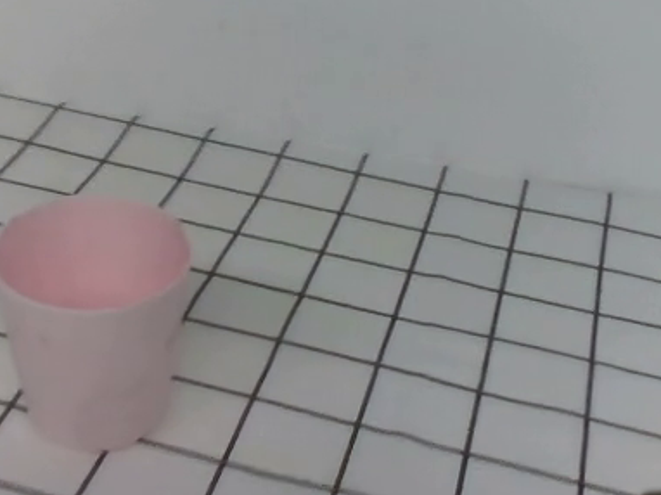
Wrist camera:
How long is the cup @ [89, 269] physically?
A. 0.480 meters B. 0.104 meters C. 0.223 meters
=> B.
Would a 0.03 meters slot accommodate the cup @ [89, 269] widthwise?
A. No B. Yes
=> A.
